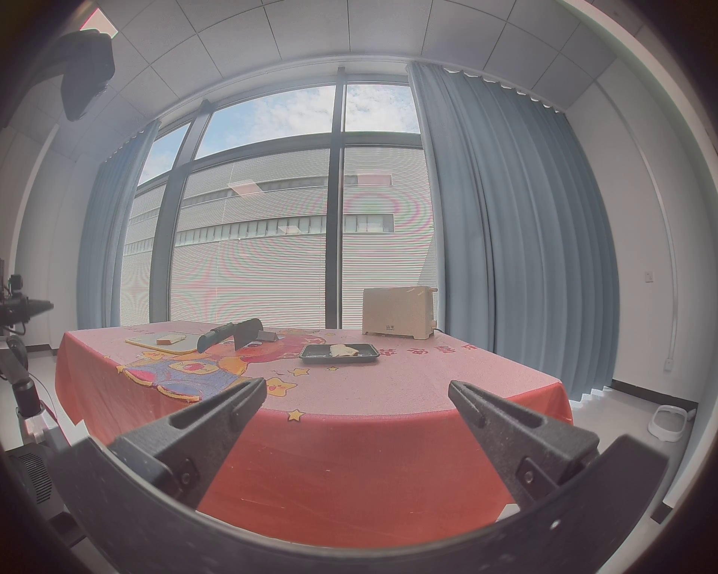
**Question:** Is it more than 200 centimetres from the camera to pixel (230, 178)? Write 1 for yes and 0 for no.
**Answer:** 0

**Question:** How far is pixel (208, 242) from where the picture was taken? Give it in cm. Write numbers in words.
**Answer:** one hundred nineteen centimetres

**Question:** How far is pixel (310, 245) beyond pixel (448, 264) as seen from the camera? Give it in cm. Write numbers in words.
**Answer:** twenty-three centimetres

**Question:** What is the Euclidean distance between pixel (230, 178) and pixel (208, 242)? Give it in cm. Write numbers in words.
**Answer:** fifty-two centimetres

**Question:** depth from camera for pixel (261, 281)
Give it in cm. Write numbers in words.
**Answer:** one hundred fifteen centimetres

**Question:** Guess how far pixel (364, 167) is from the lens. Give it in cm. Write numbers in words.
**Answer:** one hundred thirteen centimetres

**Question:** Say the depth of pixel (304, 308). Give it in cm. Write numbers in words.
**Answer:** one hundred thirteen centimetres

